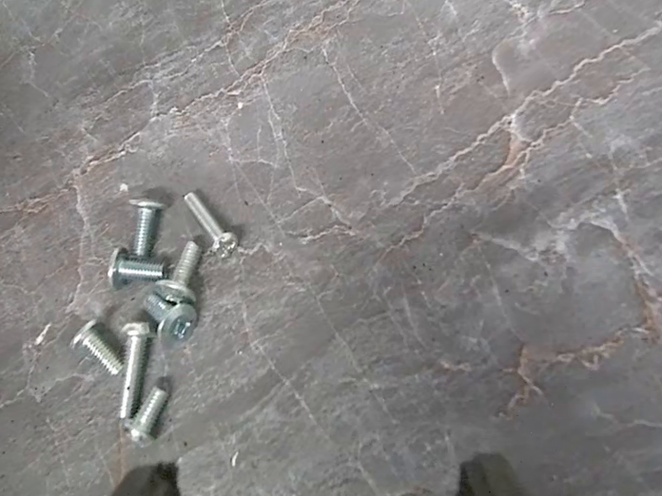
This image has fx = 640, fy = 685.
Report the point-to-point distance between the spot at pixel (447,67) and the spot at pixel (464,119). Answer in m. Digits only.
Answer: 0.017
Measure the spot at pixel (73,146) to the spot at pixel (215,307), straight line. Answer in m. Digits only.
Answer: 0.080
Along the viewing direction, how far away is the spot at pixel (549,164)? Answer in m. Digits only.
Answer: 0.166
